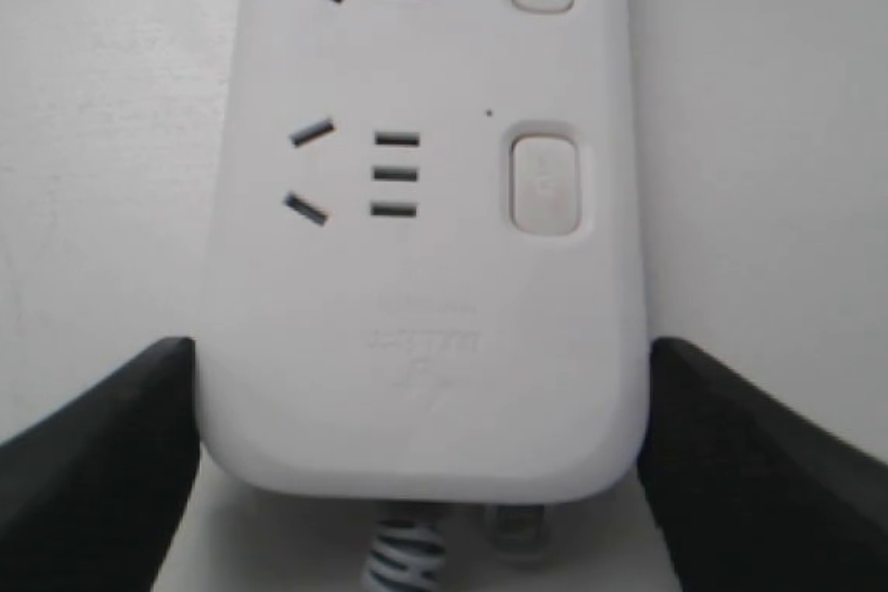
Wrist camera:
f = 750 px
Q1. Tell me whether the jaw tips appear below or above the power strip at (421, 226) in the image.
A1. below

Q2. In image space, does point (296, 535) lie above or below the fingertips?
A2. below

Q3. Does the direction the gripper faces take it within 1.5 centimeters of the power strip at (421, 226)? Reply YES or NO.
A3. NO

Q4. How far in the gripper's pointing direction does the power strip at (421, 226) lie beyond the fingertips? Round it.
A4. 1 centimeter

